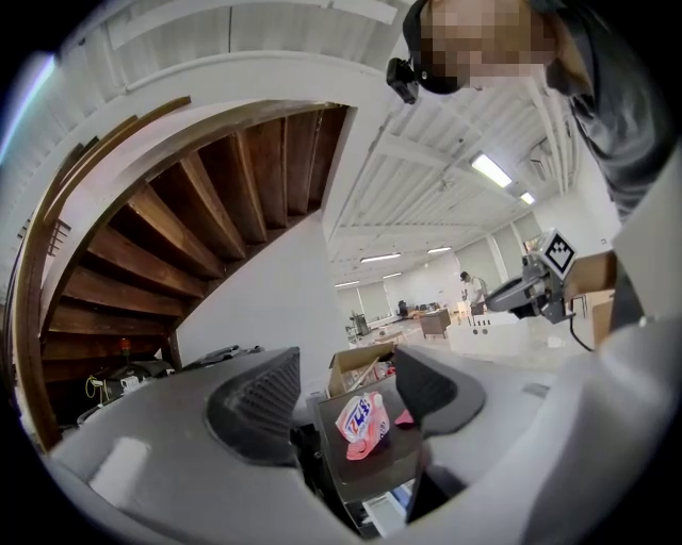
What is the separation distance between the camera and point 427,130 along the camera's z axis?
111.8 cm

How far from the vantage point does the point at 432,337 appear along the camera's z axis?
411.9cm

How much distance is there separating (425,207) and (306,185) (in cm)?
217.6

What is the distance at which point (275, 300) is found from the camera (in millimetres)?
1485

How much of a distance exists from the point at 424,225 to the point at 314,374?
3505 millimetres

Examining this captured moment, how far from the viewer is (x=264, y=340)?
135.5cm

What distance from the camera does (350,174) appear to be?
1.296m

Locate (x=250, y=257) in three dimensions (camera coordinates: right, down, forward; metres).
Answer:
(-0.925, -0.134, 1.480)

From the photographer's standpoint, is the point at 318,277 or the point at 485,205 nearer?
the point at 318,277

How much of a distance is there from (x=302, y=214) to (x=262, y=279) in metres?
0.844

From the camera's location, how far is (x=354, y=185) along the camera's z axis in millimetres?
1451

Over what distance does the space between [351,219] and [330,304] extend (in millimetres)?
1465

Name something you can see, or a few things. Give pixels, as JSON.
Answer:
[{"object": "pouch", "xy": [364, 425]}, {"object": "drawer", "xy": [389, 509]}, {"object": "wooden staircase", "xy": [193, 225]}]

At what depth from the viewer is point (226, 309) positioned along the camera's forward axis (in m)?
1.299

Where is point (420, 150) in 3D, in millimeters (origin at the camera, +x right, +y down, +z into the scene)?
(739, -1150, 1236)

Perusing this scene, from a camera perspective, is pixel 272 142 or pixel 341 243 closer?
pixel 272 142

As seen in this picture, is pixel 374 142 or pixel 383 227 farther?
pixel 383 227

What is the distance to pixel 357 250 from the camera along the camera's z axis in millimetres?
3808
